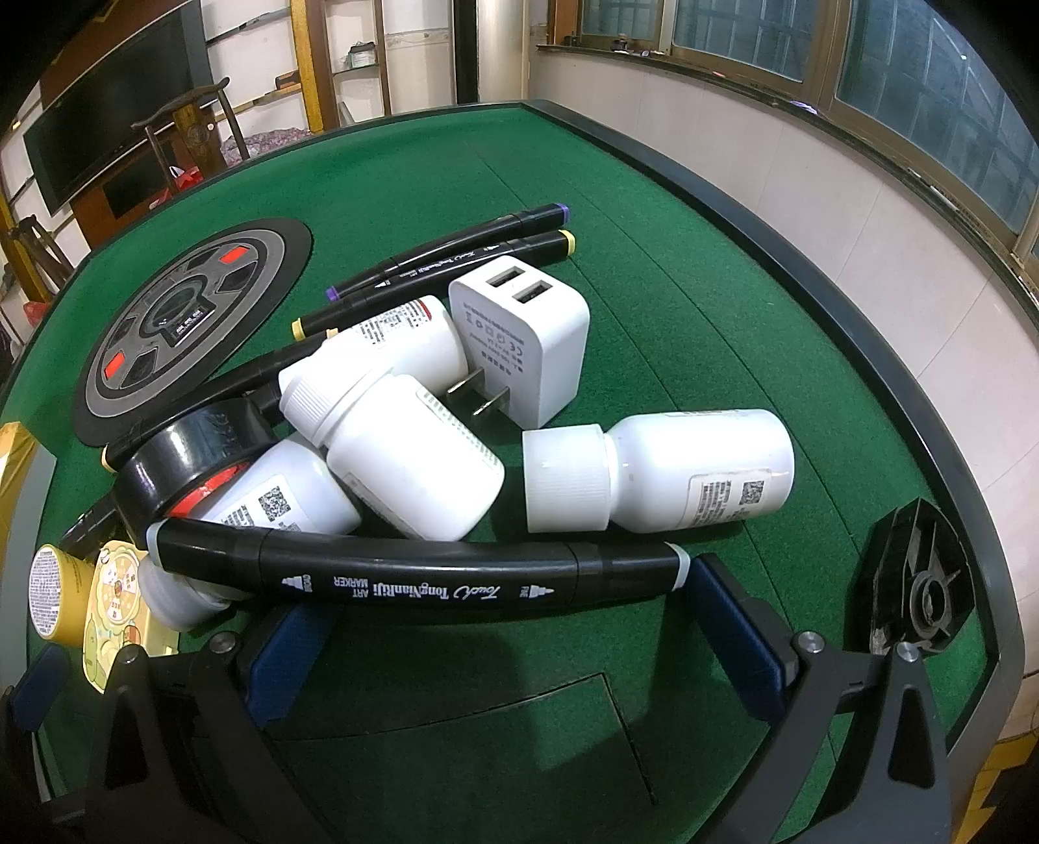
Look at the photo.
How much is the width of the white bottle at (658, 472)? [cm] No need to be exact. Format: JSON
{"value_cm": 3}
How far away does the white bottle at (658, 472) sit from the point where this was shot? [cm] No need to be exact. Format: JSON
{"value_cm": 9}
